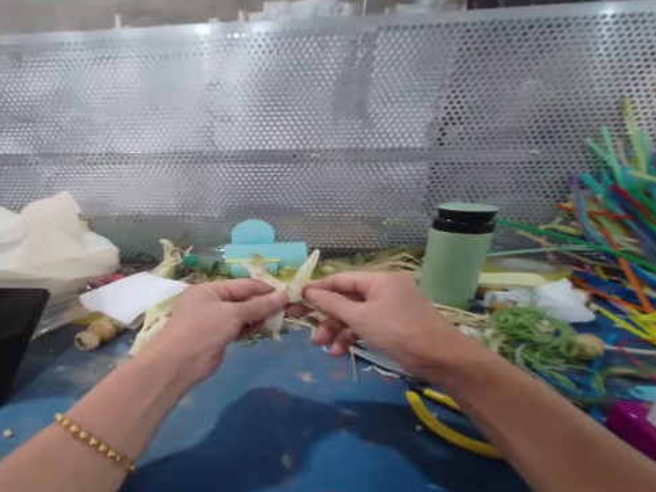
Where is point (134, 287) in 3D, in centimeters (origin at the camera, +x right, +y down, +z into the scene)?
(-24.3, 6.8, 49.6)

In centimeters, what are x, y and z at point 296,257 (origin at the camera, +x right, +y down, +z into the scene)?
(-5.5, 2.5, 72.5)

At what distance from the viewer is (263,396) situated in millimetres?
371

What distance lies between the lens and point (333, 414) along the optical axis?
0.360 m

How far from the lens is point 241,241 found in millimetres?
738

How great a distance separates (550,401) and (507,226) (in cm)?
62.4

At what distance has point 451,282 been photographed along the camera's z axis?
0.601 m

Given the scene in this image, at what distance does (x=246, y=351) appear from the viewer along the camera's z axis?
449mm

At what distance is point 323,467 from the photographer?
0.967 feet

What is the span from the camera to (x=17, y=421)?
0.925 ft

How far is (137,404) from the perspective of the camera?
0.769ft

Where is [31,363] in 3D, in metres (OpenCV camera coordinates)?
(-0.305, 0.163, 0.370)

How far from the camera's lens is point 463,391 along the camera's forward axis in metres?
0.276
